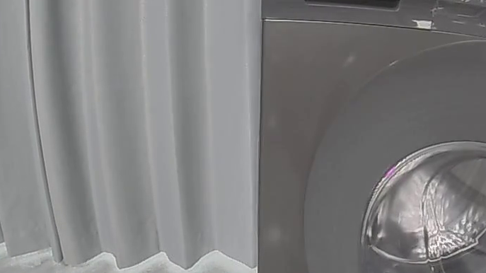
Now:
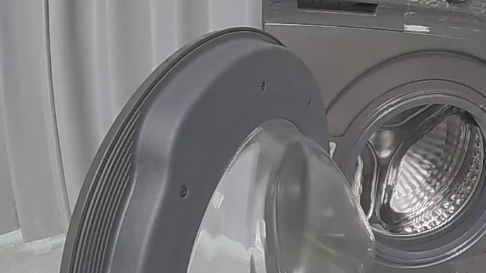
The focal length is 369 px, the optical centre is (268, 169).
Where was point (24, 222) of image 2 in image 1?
[8, 235]
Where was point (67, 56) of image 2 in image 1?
[51, 58]
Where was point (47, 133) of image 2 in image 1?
[30, 141]
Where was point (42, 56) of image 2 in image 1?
[24, 59]
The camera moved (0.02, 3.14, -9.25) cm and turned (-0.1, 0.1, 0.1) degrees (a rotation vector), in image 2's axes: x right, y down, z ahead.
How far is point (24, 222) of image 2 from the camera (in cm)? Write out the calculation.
Match in image 1: (8, 235)
Lens distortion: too large to triangulate
Depth ≈ 115.7 cm
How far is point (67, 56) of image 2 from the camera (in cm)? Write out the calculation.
Match in image 1: (51, 58)
Lens distortion: too large to triangulate
Depth ≈ 99.9 cm
